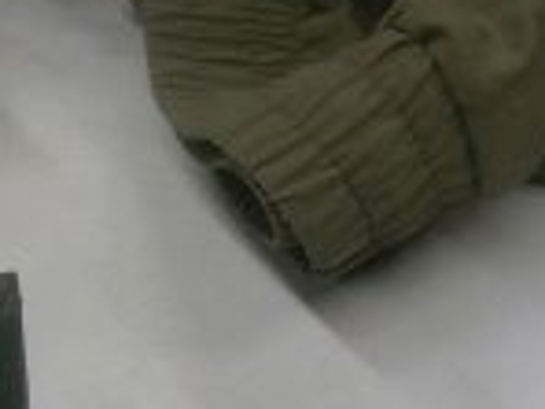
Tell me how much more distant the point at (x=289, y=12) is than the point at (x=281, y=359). about 47 mm
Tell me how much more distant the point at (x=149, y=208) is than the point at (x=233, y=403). about 57 mm
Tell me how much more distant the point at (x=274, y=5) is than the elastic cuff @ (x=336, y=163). about 49 mm
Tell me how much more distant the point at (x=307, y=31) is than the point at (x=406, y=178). about 44 mm
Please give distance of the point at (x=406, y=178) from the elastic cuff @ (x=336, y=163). about 19 mm
